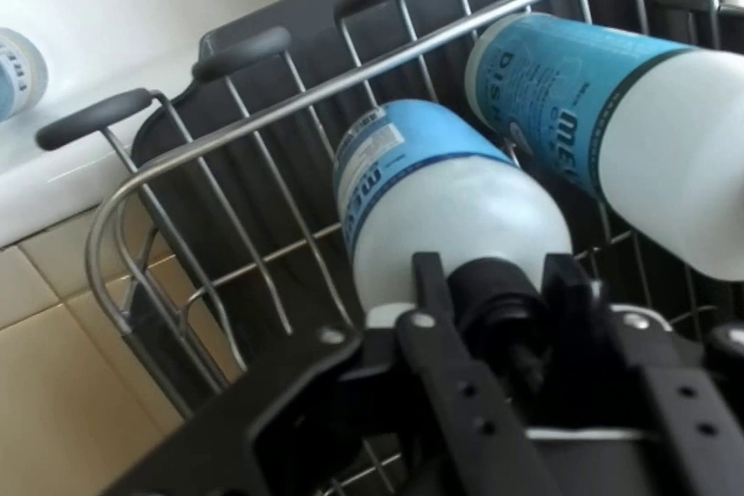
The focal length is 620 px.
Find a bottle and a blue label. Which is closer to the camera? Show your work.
Bottle: at (657, 119), depth ~ 18.8 cm
Blue label: at (560, 68), depth ~ 24.1 cm
Depths: 18.8 < 24.1
Closer: bottle
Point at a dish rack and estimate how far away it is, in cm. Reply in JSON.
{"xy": [363, 40], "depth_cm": 31.2}
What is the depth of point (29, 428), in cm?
40.7
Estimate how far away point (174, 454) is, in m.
0.089
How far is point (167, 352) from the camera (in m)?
0.281
